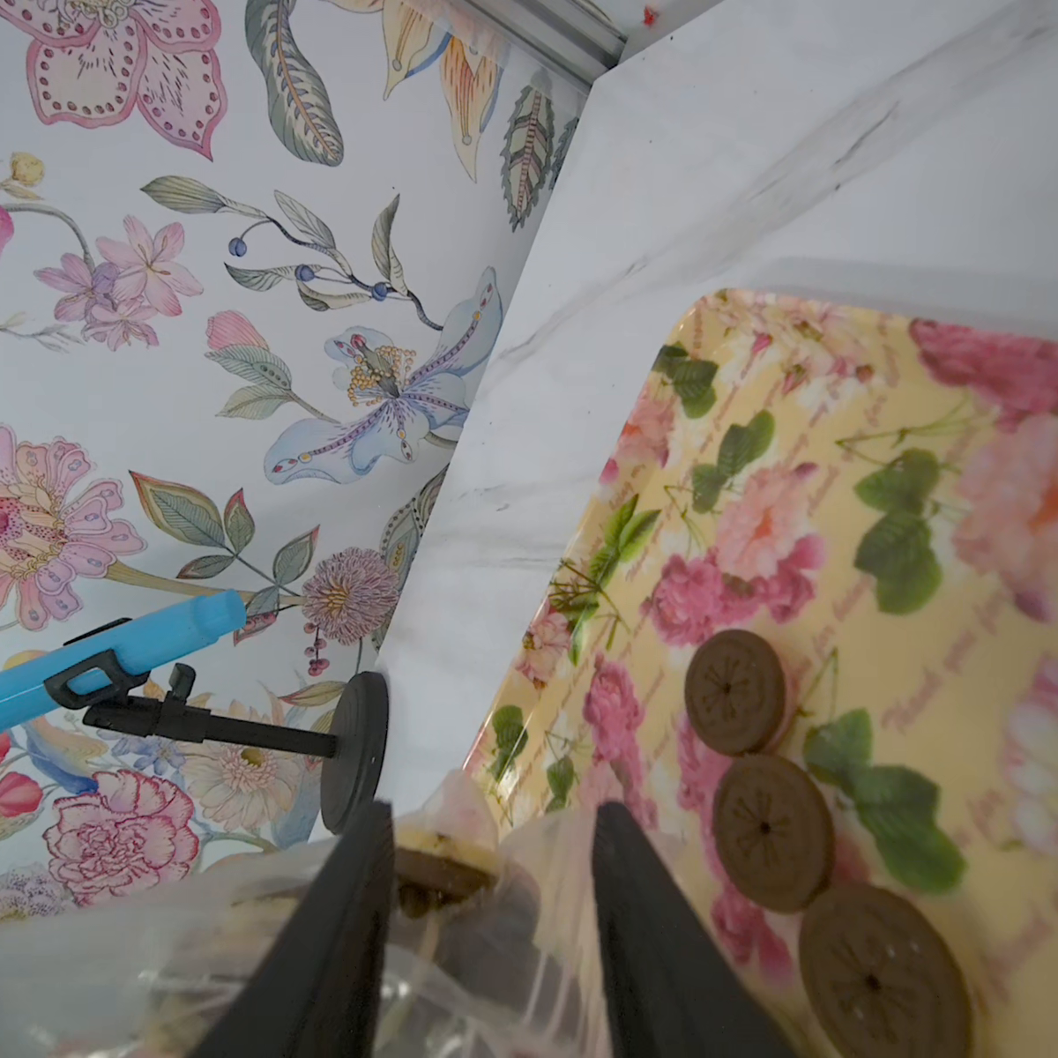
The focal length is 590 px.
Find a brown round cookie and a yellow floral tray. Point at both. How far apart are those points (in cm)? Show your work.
Brown round cookie: at (878, 967), depth ≈ 10.9 cm
Yellow floral tray: at (1031, 545), depth ≈ 11.2 cm
Difference across the image ≈ 7.9 cm
Depth difference = 11.2 - 10.9 = 0.3 cm
Distance = sqrt(difference across the image^2 + depth difference^2) = sqrt(7.9^2 + 0.3^2) = 7.9 cm
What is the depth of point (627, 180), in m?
0.313
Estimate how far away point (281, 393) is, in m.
0.468
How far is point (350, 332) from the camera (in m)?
0.468
